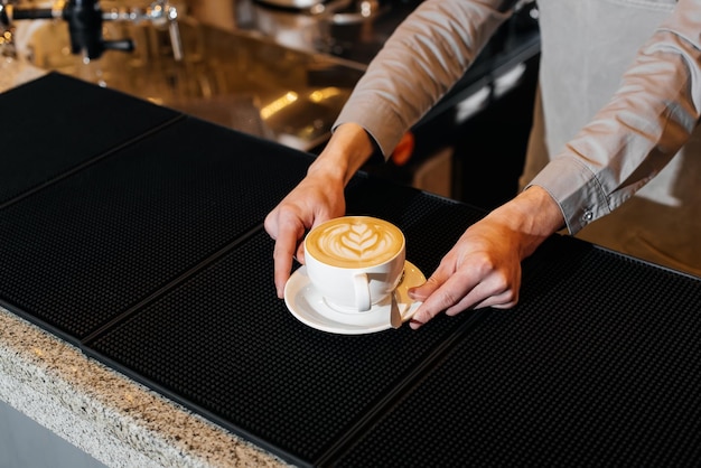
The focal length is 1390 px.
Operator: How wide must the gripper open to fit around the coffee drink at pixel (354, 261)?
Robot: Around 0.10 m.
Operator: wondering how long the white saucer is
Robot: Around 0.14 m.
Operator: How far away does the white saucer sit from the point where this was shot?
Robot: Around 1.46 m.
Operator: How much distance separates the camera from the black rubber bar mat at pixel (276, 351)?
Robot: Around 1.43 m.
